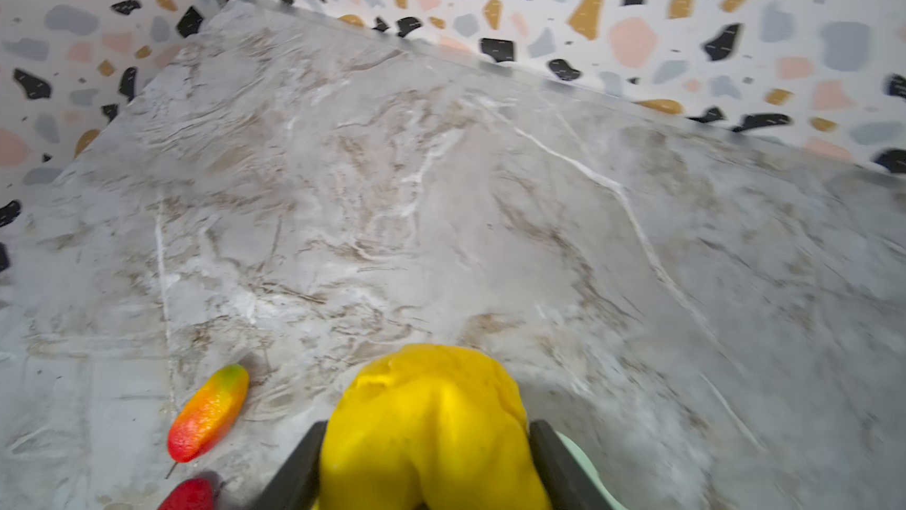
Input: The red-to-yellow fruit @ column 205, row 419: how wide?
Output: about 1.7 in
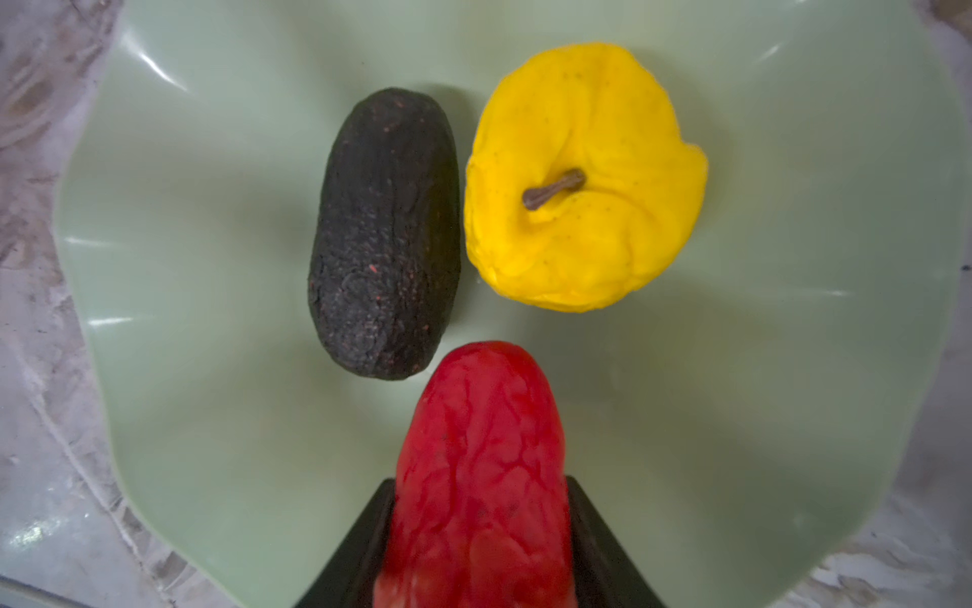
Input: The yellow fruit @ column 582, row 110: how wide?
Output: about 2.3 in
